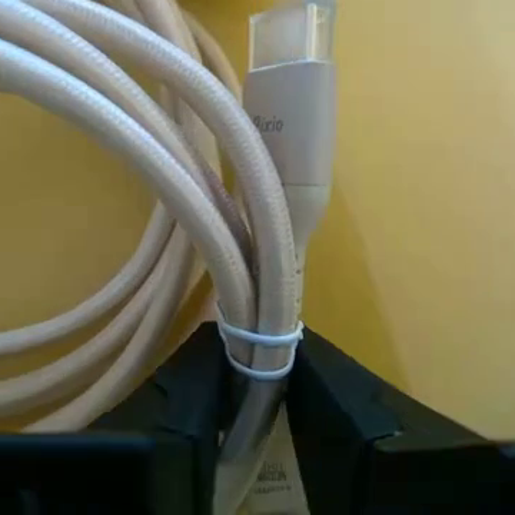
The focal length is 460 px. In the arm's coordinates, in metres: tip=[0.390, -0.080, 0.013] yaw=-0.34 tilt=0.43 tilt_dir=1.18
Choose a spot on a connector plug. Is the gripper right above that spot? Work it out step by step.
Connector plug: at (295, 57)
Going straight down, the gripper lands at: (248, 343)
Error right in the picture ≈ 0.008 m
Error up in the picture ≈ 0.056 m
Picture right, in the arm's axes = (cos(yaw), sin(yaw)) = (cos(-0.34), sin(-0.34)) = (0.943, -0.333)
Picture up, in the arm's axes = (-sin(yaw), cos(yaw)) = (0.333, 0.943)
Move = error right × picture right + error up × picture up = 0.008 × (0.943, -0.333) + 0.056 × (0.333, 0.943) = (0.026, 0.050) m
Goal = tip + move = (0.390, -0.080) + (0.026, 0.050) = (0.416, -0.030) m
Length of the move = √(0.026² + 0.050²) = 0.056 m
Lined up (within 0.02 m)? 0.056 ≥ 0.02, so no
